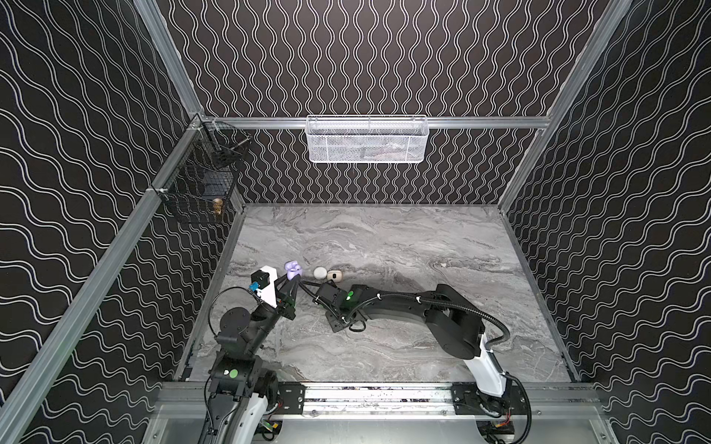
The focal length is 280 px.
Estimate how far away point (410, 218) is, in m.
1.189
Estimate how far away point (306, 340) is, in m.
0.868
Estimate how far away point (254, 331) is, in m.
0.561
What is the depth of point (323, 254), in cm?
106.7
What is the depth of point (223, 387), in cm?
53.1
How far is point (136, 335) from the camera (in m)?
0.690
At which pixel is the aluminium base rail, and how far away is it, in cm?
(176, 399), 77.7 cm
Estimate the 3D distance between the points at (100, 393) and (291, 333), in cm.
44.6
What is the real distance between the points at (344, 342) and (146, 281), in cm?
57.3
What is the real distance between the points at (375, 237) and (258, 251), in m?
0.465
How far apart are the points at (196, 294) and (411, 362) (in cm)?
74.4
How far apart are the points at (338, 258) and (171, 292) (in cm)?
54.1
